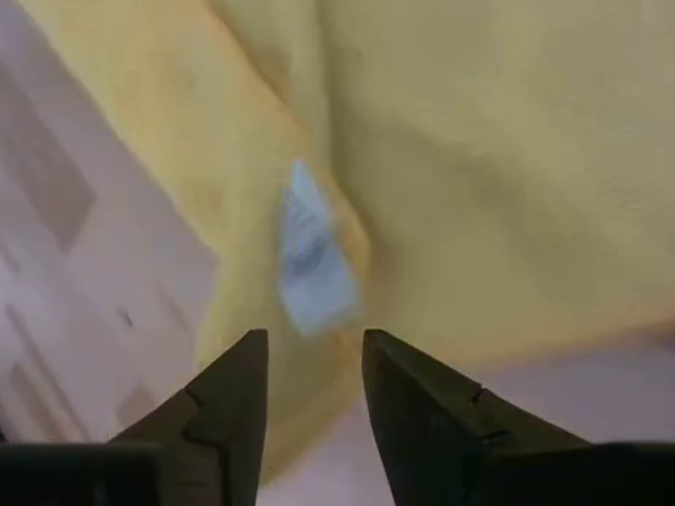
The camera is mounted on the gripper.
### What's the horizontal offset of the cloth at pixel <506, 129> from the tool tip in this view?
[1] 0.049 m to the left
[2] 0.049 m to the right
[2]

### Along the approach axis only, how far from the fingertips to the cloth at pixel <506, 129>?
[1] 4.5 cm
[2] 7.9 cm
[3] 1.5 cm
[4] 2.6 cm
[4]

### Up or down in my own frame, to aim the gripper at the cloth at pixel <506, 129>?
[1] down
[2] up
[2]

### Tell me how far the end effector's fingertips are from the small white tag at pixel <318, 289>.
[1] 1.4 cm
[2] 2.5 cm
[2]

